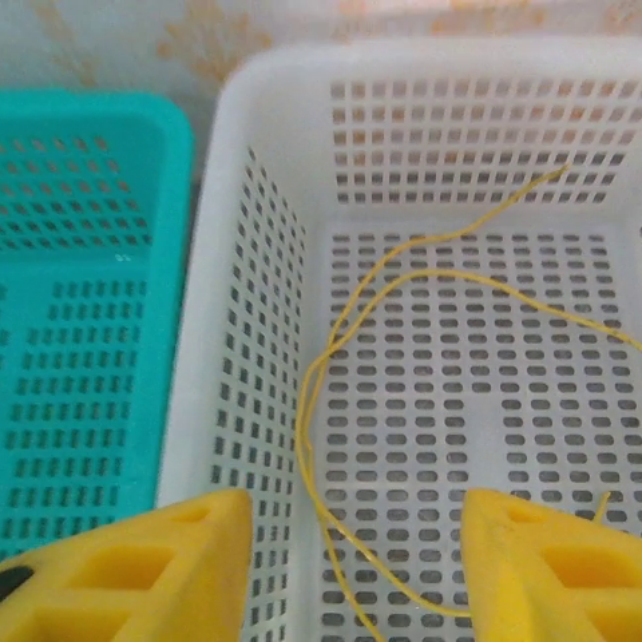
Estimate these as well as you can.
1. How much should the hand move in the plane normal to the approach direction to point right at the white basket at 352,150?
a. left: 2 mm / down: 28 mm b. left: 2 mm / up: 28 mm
b
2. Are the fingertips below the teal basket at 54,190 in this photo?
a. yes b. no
a
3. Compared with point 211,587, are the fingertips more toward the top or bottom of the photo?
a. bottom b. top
b
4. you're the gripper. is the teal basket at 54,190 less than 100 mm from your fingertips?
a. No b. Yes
a
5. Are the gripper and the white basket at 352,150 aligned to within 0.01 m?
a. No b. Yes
a
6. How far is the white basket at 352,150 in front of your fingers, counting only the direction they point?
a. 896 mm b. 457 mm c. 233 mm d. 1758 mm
c
